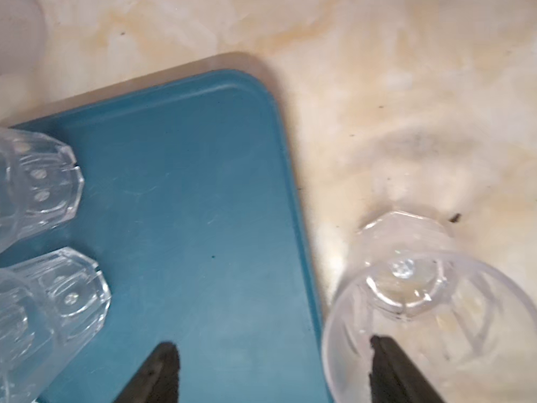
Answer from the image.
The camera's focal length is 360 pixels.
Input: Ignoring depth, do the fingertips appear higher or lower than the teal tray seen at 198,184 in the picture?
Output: lower
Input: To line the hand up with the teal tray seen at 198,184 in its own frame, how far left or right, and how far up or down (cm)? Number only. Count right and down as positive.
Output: (-5.0, 3.1)
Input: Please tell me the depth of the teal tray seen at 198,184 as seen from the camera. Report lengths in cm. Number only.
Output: 24.5
